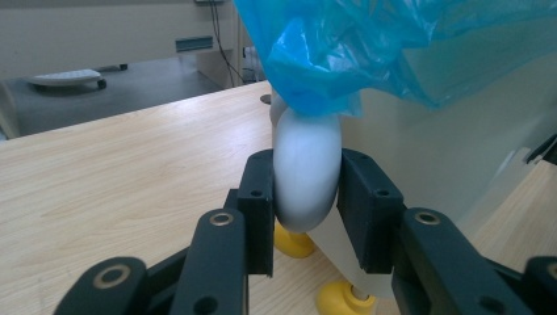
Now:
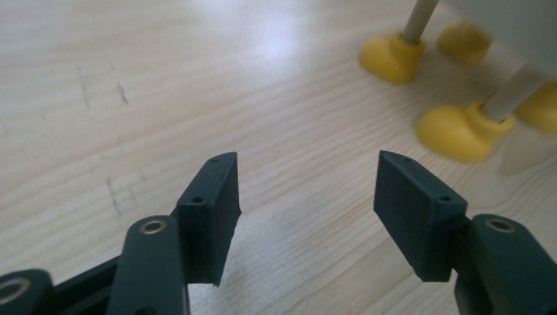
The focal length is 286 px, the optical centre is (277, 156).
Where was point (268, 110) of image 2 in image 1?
hidden
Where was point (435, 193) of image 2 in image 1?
on the gripper
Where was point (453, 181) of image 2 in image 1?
out of view
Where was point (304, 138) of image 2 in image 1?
out of view
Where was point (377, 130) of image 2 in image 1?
[279, 303]
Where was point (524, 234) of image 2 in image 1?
on the gripper
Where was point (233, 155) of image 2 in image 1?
out of view
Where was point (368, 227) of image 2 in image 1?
out of view
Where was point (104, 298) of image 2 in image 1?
on the gripper
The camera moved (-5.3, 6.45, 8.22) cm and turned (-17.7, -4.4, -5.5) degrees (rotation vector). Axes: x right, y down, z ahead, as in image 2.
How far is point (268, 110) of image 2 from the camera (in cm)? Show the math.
In image 1: hidden, so can't triangulate
Depth ≈ 18.8 cm
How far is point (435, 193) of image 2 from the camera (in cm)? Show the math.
In image 1: it moves with the camera, so can't triangulate
Depth ≈ 7.3 cm
